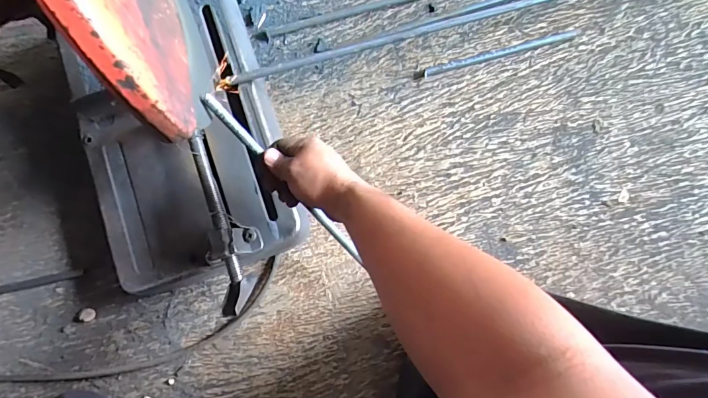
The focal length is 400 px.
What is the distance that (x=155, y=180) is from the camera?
544 mm

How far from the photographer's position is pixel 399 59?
637 millimetres

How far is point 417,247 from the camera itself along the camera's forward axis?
297 mm

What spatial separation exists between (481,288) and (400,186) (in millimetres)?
368

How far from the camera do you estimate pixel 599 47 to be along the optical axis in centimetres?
63.5

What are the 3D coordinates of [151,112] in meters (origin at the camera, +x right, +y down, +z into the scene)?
(-0.129, -0.055, 0.256)

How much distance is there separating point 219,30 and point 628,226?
66.3 cm

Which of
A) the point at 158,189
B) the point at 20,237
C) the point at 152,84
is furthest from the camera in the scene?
the point at 20,237

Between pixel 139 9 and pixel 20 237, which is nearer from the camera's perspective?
pixel 139 9

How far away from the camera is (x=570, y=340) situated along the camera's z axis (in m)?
0.215

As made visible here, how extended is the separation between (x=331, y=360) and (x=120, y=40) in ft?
1.596

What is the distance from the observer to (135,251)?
0.534m

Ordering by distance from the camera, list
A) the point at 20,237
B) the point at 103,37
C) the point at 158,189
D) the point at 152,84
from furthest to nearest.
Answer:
the point at 20,237 → the point at 158,189 → the point at 152,84 → the point at 103,37

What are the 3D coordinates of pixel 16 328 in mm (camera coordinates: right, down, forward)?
(-489, 189, 584)

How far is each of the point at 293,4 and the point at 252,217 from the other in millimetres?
360

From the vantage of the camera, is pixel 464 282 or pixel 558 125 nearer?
pixel 464 282

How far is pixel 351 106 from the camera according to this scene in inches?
24.74

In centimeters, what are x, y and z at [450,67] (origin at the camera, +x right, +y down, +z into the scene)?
(15.2, -20.7, 63.2)

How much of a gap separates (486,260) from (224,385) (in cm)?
46.5

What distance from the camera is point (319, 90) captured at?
2.071 feet

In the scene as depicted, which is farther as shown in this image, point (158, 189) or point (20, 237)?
point (20, 237)

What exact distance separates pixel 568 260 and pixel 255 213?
17.91 inches

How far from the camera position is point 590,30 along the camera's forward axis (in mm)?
639
